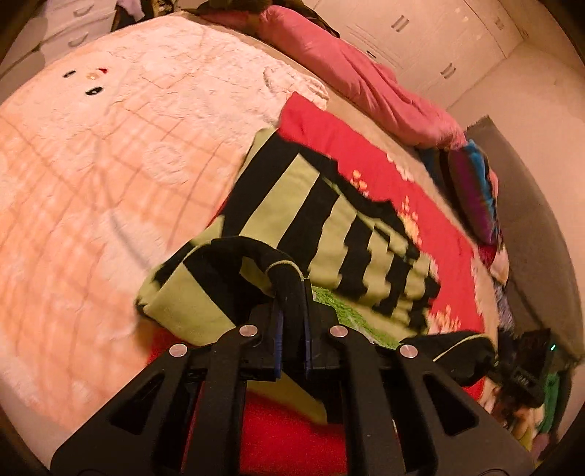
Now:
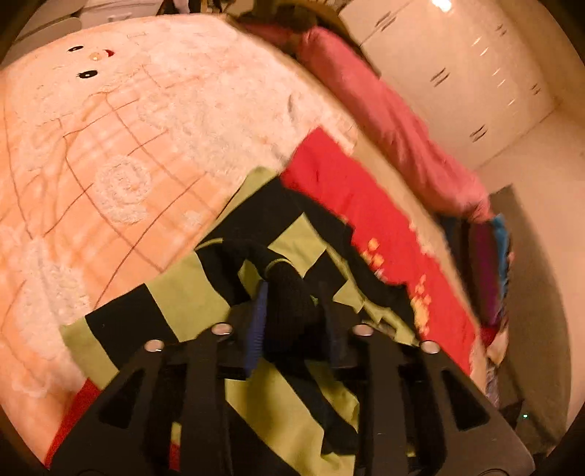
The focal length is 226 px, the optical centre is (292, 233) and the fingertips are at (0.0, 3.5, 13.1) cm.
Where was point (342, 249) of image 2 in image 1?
[332, 177]
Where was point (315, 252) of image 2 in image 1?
[312, 177]
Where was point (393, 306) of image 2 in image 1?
[383, 217]
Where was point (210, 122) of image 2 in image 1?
[211, 106]
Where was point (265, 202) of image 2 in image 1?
[272, 149]
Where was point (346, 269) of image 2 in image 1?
[337, 188]
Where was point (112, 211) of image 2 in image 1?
[164, 178]
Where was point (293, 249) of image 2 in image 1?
[297, 175]
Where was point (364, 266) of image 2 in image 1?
[352, 188]
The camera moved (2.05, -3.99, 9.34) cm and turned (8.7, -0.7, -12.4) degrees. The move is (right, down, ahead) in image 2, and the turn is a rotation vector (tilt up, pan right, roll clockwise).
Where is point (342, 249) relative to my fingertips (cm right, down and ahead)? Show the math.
Same point in image 1: (332, 177)
Lens distortion: too large to triangulate
Depth by eye ≈ 27.1 cm
Right of the camera = (x − centre x) × depth ÷ focal length = (342 − 292) × 27.1 ÷ 226 = 6.0 cm
Down from the camera = (y − centre y) × depth ÷ focal length = (249 − 233) × 27.1 ÷ 226 = 1.9 cm
From the fingertips = (right, down, depth) − fingertips = (6.0, 1.9, 27.1) − (0.0, 3.5, 13.1) = (6.0, -1.6, 14.0) cm
If I closed now, would that point be between the fingertips? no
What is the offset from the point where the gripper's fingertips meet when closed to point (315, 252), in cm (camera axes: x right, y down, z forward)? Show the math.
Same point in image 1: (312, 177)
Lens distortion: small
Without the rotation = (312, 177) rotated by (-8.7, 0.7, 12.4) degrees = (322, 218)
Shift in y = 218 − 252 = -34 px
Pixels from centre = 218 − 233 = -15 px
Depth = (focal length × move down − pixels from centre × move ahead) ÷ shift = (226 × (-3.99) − (-15) × 9.34) ÷ (-34) = (-901.74 − (-140.1)) ÷ (-34) = -761.64 ÷ (-34) = 22.4 cm
Right of the camera = (x − centre x) × depth ÷ focal length = (315 − 292) × 22.4 ÷ 226 = 2.3 cm
Down from the camera = (y − centre y) × depth ÷ focal length = (252 − 233) × 22.4 ÷ 226 = 1.9 cm
From the fingertips = (right, down, depth) − fingertips = (2.3, 1.9, 22.4) − (0.0, 3.5, 13.1) = (2.3, -1.6, 9.3) cm
If I closed now, would that point be between the fingertips? no
